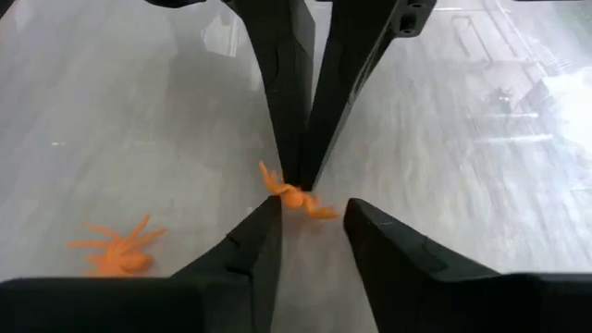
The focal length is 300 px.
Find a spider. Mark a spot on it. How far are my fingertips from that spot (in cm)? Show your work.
Where the fingertips would meet: pixel (323, 217), depth: about 10.9 cm
Spider: pixel (297, 199), depth: about 10.8 cm
Forward = object depth - fingertip depth = 10.8 - 10.9 = -0.1 cm
Right of the fingertips: about -0.9 cm
Down from the fingertips: about -0.7 cm
Straight-line distance = sqrt(forward^2 + right^2 + down^2) = sqrt((-0.1)^2 + (-0.9)^2 + (-0.7)^2) = 1.1 cm
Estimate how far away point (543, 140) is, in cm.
12.9
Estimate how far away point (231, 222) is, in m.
0.105
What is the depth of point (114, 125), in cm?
12.6
